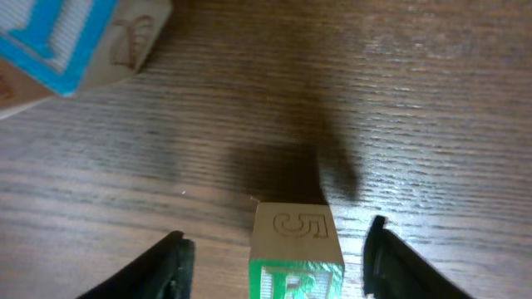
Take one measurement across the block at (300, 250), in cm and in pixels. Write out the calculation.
Physical span ≈ 3.0 cm
Endpoints: (251, 250), (340, 250)
Apparent span = 340 - 251 = 89 px
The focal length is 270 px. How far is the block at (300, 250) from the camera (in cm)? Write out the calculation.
Depth = focal length * physical span / apparent span = 270 * 3.0 / 89 = 9.1 cm
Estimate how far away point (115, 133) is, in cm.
10.6
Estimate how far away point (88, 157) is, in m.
0.111
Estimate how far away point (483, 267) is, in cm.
11.9
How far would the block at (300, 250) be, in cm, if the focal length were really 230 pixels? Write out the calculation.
Depth = focal length * physical span / apparent span = 230 * 3.0 / 89 = 7.8 cm
